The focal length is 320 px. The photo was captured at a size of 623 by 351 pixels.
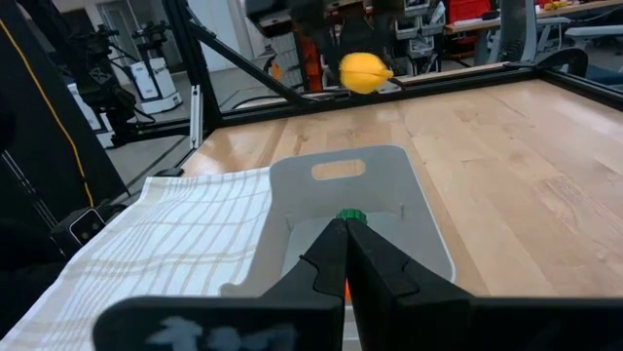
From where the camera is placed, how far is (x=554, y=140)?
0.417 metres

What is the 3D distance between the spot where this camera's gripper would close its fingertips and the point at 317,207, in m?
0.249

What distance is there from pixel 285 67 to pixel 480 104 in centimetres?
221.7

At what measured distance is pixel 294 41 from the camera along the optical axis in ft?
7.975

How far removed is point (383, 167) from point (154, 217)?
0.922ft

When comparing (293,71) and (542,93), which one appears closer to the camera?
(542,93)

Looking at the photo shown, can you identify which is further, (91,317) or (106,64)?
(106,64)

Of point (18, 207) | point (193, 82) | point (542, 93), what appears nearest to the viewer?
point (542, 93)

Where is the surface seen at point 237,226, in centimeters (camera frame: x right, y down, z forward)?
(-8.6, 5.3, 35.7)

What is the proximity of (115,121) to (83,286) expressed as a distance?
21.91 inches

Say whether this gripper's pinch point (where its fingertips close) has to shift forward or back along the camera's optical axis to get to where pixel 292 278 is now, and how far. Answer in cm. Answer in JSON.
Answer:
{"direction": "back", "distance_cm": 4.5}

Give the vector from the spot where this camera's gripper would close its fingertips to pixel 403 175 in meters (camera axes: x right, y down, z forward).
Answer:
(0.080, -0.022, 0.208)

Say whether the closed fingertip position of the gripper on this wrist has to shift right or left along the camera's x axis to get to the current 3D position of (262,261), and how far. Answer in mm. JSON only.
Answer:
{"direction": "left", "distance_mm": 53}

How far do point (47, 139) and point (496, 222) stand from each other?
2.549 metres

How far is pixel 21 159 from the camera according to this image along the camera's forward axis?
1873 millimetres

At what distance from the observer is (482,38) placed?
2111 mm

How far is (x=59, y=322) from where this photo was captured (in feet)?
0.917

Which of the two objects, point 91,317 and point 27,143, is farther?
point 27,143

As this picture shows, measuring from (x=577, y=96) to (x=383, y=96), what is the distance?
335 millimetres

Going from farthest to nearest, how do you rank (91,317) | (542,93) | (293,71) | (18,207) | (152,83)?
(152,83)
(293,71)
(18,207)
(542,93)
(91,317)

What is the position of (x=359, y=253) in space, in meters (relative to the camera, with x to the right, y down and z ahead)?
(0.012, 0.019, 0.080)

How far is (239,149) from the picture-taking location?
1.969ft

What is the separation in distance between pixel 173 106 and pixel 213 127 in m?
3.354

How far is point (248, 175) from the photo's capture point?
46.2cm

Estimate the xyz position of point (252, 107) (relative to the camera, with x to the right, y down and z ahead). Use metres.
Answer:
(-0.147, -0.173, 0.767)

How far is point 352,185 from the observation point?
34.1 cm

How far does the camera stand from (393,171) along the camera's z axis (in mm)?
323
